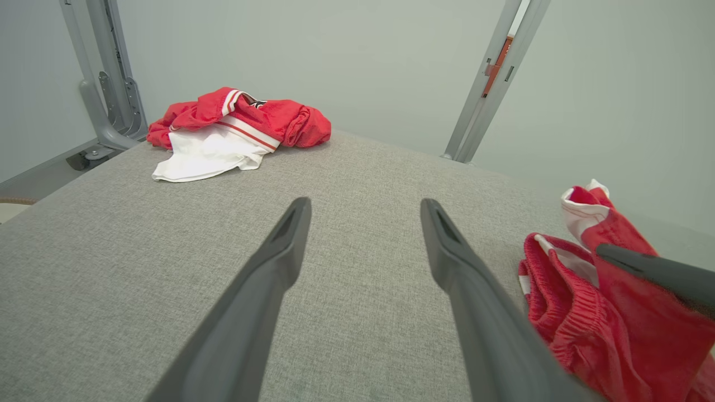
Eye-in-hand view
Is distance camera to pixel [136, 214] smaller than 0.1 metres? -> no
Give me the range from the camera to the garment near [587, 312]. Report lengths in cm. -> 17.2 centimetres
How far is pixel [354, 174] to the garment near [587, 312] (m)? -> 0.257 metres
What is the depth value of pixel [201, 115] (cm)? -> 32.5 centimetres
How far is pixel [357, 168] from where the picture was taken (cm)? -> 36.5 centimetres
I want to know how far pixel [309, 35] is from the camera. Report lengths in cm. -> 67.3 centimetres
